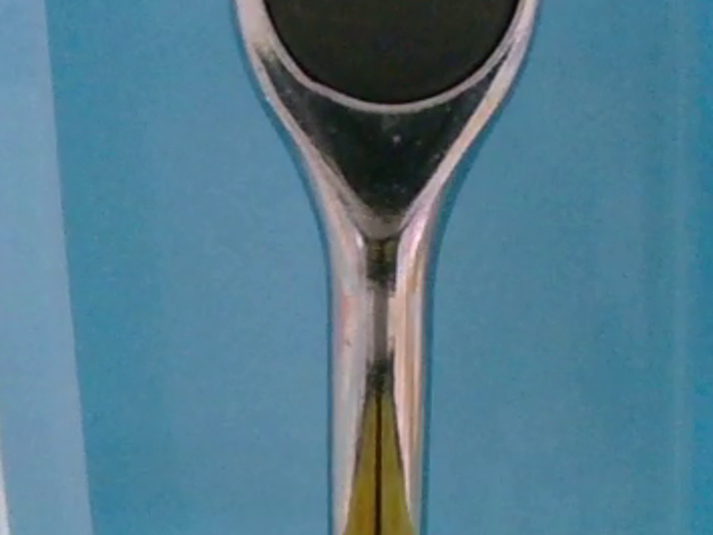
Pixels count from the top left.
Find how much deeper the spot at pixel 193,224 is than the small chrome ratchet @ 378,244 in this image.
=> about 98mm
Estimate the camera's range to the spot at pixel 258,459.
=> about 174mm
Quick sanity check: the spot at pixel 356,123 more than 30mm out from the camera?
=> yes
